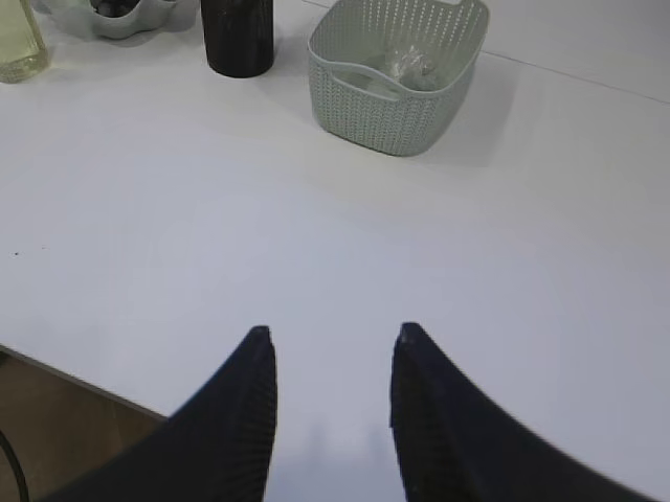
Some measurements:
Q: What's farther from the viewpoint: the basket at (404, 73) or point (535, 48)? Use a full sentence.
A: Comparing point (535, 48) and the basket at (404, 73), the more distant object is point (535, 48).
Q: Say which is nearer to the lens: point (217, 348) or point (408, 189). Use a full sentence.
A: Weighing point (217, 348) against point (408, 189) for camera distance, the nearer is point (217, 348).
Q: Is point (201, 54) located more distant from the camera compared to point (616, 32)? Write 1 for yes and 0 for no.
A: 0
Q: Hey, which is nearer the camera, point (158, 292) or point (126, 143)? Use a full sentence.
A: Looking at point (158, 292) and point (126, 143), what sits nearer the lens is point (158, 292).
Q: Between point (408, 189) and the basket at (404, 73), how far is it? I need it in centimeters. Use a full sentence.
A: distance from the basket at (404, 73) to point (408, 189) is roughly 15 centimetres
